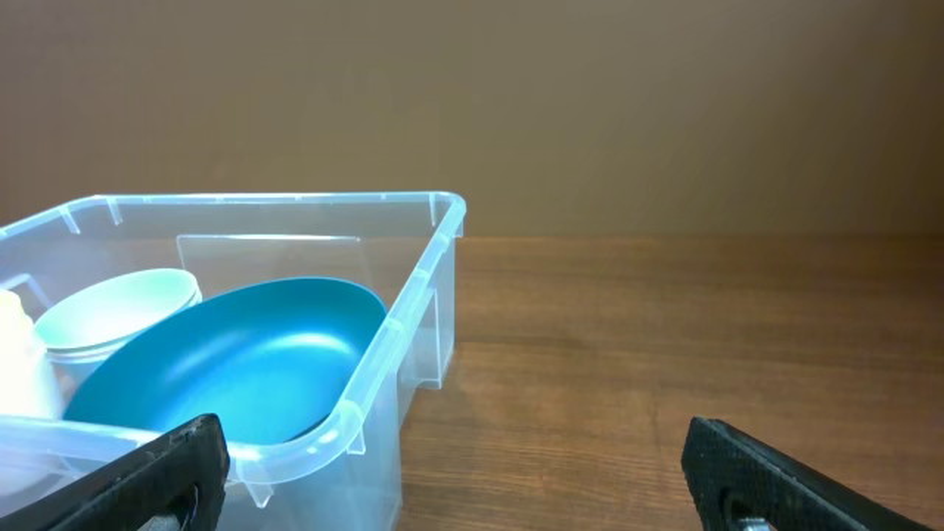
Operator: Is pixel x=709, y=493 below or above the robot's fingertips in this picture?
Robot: Below
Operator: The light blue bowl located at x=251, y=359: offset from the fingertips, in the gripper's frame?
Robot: Left by 176 mm; down by 158 mm; forward by 245 mm
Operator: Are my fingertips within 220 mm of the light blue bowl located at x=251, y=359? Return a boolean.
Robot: False
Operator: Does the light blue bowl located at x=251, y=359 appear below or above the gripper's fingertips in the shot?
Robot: Above
